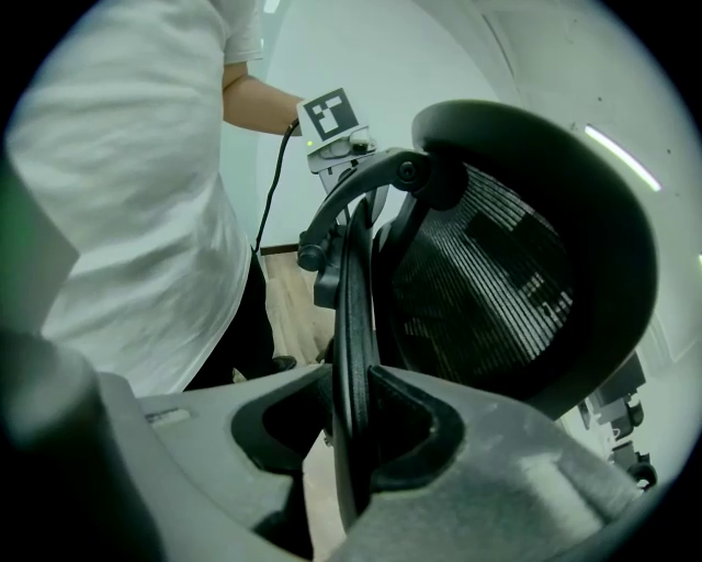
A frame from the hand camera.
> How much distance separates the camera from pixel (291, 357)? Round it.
approx. 1.0 metres
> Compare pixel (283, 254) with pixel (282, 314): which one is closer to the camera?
pixel (282, 314)
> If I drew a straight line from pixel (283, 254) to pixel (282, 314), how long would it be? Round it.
approx. 0.7 metres
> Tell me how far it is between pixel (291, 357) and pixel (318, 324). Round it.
approx. 0.3 metres
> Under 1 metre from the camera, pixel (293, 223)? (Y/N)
N
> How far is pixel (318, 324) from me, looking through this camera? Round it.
approx. 1.3 metres
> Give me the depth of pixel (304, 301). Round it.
approx. 1.4 metres
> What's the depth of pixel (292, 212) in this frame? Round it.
approx. 1.4 metres
